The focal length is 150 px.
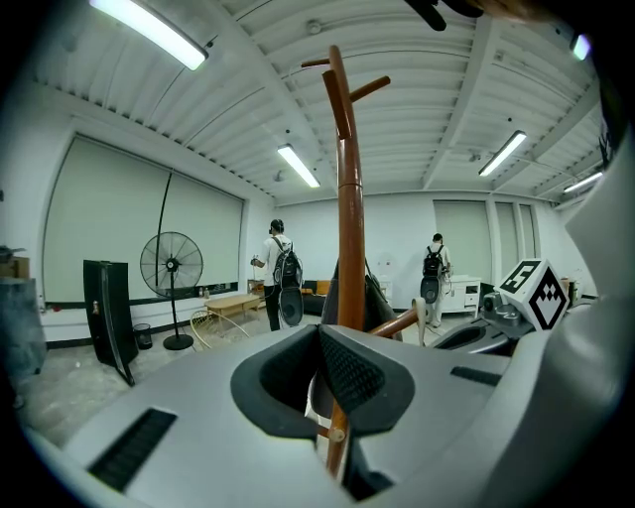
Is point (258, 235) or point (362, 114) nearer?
point (362, 114)

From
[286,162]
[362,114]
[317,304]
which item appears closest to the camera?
[362,114]

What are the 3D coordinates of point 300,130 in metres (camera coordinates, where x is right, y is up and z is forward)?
(-0.278, 1.728, 1.803)

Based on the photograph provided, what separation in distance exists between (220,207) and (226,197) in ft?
1.08

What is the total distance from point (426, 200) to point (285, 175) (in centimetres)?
361.7

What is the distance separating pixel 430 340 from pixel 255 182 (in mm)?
5169

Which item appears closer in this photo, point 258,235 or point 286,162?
point 286,162

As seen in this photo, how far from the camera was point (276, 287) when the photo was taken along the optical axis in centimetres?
192.6

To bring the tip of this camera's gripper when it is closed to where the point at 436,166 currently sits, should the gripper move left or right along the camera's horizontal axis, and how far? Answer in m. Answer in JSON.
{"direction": "right", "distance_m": 2.214}

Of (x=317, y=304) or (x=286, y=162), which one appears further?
(x=317, y=304)

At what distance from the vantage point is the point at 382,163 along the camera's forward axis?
2733 mm

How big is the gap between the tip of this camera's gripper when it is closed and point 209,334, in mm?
2990

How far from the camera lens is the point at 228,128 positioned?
180.6cm

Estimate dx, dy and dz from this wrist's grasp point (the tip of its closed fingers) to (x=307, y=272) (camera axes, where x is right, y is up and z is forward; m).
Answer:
(-0.378, -0.581, 4.300)

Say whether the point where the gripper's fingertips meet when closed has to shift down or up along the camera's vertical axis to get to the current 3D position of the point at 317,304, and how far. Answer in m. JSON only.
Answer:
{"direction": "down", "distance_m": 1.216}

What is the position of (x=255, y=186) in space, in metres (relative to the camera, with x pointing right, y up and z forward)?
(-1.810, 1.840, 3.867)

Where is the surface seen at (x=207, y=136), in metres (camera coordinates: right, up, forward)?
(-1.938, 1.993, 1.863)

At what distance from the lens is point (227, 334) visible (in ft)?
7.03

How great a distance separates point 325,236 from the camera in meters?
4.24

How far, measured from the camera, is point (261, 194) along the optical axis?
4.21 meters

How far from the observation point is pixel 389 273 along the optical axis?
3546 millimetres

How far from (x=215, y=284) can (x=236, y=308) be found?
1.38 m

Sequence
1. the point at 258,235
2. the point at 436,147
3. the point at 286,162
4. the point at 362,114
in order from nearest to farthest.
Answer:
the point at 362,114 < the point at 436,147 < the point at 286,162 < the point at 258,235

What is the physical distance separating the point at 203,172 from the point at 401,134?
3834 millimetres

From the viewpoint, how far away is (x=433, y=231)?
3.22m

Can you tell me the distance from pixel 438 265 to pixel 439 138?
2.29 metres

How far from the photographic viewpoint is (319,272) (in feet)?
13.99
